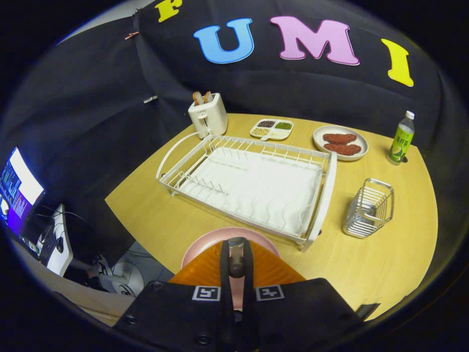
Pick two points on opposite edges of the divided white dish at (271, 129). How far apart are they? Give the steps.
Real span ≈ 15.7 cm
Edges: (251, 129), (292, 129)
Span in pixels = 292 - 251 = 41 px
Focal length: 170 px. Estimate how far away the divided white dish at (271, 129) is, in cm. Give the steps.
Depth = focal length · real span / span in pixels = 170 · 15.7 / 41 = 65.1 cm
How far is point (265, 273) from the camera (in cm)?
8.3
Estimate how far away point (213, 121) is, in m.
0.581
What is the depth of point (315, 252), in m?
0.260
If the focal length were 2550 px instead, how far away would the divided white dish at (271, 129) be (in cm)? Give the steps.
Depth = focal length · real span / span in pixels = 2550 · 15.7 / 41 = 976.5 cm
